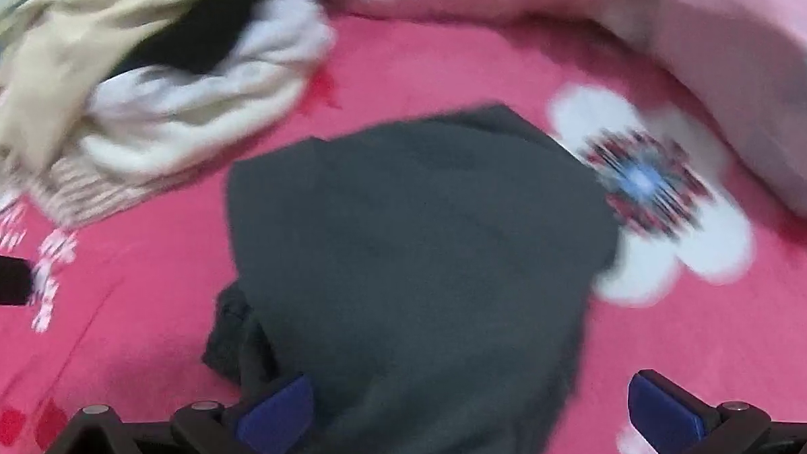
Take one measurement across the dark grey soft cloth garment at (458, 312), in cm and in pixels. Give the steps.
Physical span ~ 19.7 cm
Endpoints: (269, 345), (589, 290)
Span in the image = sqrt((589 - 269)**2 + (345 - 290)**2) = 325 px
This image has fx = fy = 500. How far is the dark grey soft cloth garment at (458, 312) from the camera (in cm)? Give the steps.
Distance from the camera = focal length * physical span / span in the image = 500 * 19.7 / 325 = 30.3 cm
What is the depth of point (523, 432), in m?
0.283
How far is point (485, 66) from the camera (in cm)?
54.9
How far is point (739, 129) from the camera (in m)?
0.412
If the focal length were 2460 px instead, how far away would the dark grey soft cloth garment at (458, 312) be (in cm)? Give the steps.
Distance from the camera = focal length * physical span / span in the image = 2460 * 19.7 / 325 = 149.1 cm
